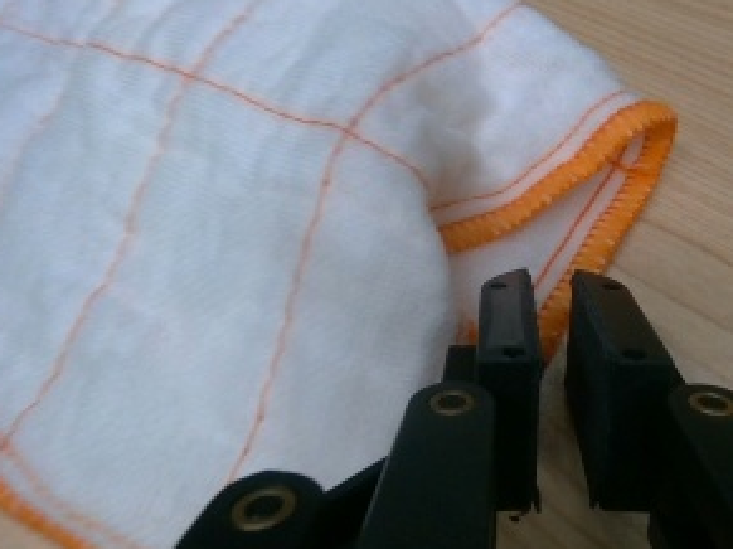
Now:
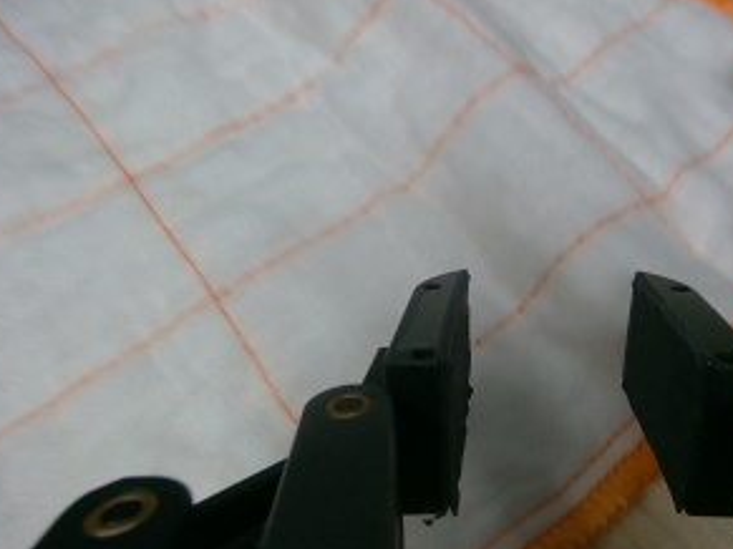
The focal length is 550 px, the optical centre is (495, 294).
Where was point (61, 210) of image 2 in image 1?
out of view
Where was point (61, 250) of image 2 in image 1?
out of view
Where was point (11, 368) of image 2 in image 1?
out of view
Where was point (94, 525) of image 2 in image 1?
on the gripper
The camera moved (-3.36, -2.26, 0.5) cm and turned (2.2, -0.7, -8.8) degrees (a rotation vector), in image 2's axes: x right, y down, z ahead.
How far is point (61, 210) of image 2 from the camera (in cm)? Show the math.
Same point in image 1: out of view, so can't triangulate
Depth ≈ 13.4 cm
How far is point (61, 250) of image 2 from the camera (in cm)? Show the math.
Same point in image 1: out of view, so can't triangulate
Depth ≈ 12.9 cm
